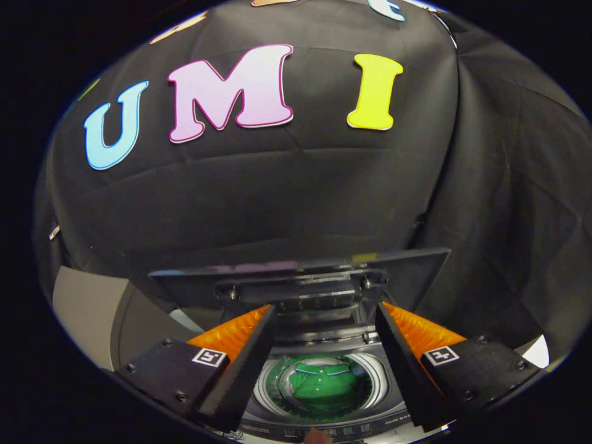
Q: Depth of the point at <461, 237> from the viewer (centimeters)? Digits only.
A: 52.9
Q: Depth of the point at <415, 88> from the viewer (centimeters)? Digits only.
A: 40.7
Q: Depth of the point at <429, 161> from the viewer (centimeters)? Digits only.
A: 56.1
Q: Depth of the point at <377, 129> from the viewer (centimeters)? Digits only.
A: 50.4
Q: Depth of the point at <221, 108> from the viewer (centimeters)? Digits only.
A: 44.0
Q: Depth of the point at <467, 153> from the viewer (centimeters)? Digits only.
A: 44.2
